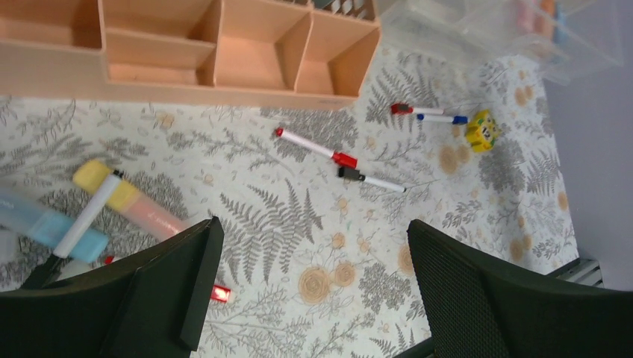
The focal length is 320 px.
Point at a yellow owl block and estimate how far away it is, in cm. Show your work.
Location: (482, 130)
Endpoints: (473, 118), (491, 147)
Size in pixels = √((491 - 473)² + (147 - 118)²) = 34 px
Real size ≈ 5.7 cm
Depth = focal length · real size / size in pixels = 320 · 5.7 / 34 = 53.6 cm
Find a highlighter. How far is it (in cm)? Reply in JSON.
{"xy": [131, 203], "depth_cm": 25.8}
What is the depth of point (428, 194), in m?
0.463
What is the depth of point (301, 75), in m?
0.376
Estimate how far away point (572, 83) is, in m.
0.697
